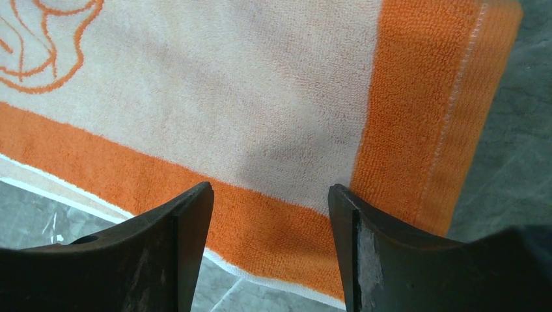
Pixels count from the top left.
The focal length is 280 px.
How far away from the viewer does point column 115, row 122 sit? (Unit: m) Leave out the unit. 0.199
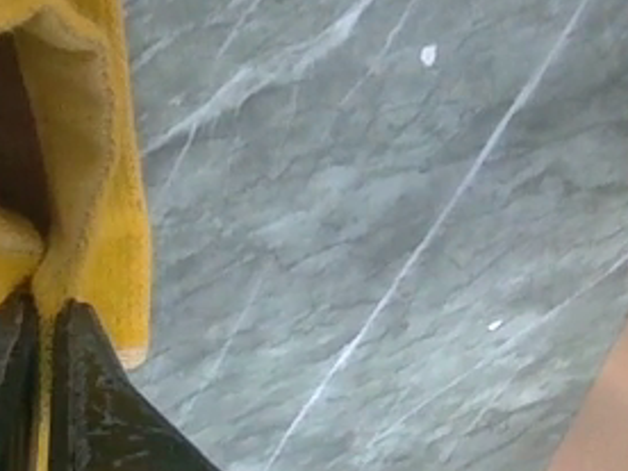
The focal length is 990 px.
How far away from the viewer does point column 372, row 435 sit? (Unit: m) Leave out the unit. 0.299
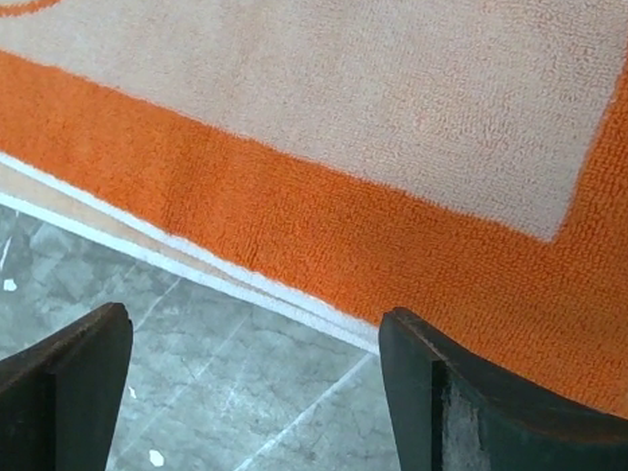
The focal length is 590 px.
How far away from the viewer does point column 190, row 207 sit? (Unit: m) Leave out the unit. 0.229
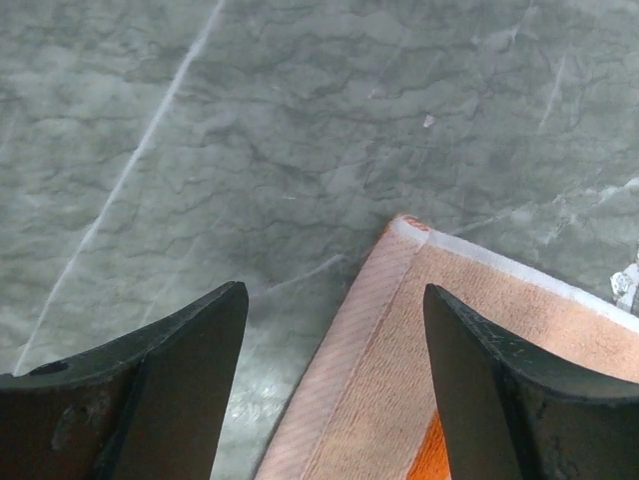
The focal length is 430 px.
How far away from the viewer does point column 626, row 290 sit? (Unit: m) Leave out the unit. 0.164
